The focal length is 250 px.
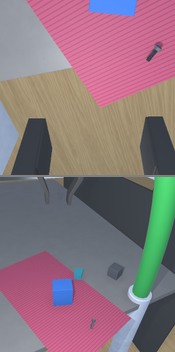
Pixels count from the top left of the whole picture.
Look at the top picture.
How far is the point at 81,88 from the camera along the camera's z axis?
5.205 ft

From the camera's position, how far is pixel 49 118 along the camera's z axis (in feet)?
5.727

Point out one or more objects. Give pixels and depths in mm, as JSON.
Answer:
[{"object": "bolt", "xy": [153, 53], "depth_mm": 471}]

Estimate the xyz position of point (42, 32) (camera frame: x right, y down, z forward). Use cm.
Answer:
(-8.5, -10.3, 47.7)

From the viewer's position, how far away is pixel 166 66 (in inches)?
19.43

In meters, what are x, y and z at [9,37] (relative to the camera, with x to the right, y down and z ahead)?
(-0.148, -0.095, 0.489)

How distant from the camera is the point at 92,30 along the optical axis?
466mm

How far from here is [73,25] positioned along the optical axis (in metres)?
0.464

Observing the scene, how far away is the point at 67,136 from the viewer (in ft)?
5.999

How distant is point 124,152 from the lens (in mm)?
1870

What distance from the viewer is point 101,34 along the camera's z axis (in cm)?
46.9

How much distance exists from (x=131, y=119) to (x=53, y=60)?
4.147 feet
